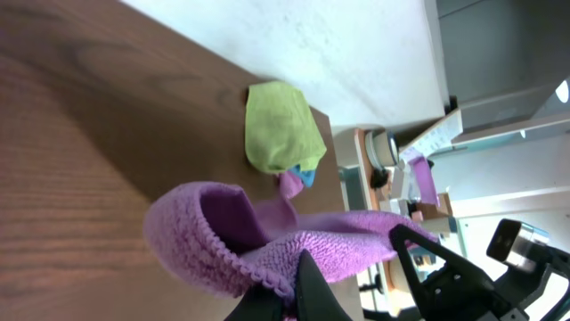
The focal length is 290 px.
Distance of the surface at column 555, row 219 relative to the surface at column 451, row 190?
A: 0.41 metres
B: 0.83 metres
-> B
ok so the surface at column 546, row 127 and the surface at column 134, row 147, which one is further away from the camera in this shot
A: the surface at column 546, row 127
B: the surface at column 134, row 147
-> A
How far does the camera sit from the surface at column 451, row 190?
A: 2.82 metres
B: 4.81 metres
-> A
What distance separates the surface at column 87, row 247 from the camera?
A: 0.20 metres
B: 0.63 metres
C: 0.43 metres
D: 0.29 metres
-> D
How much more distant than the surface at column 216, row 123 is the surface at column 511, row 104?
A: 1.04 metres
B: 6.33 metres
C: 3.46 metres
D: 1.89 metres
-> A
What depth does the camera see the surface at column 555, row 219 at?
A: 2.52 metres
B: 1.37 metres
-> A
Please compute the straight-line distance between the surface at column 546, row 127 and the surface at column 511, row 104.
A: 0.83 metres
B: 0.51 metres
C: 2.16 metres
D: 1.34 metres
-> D
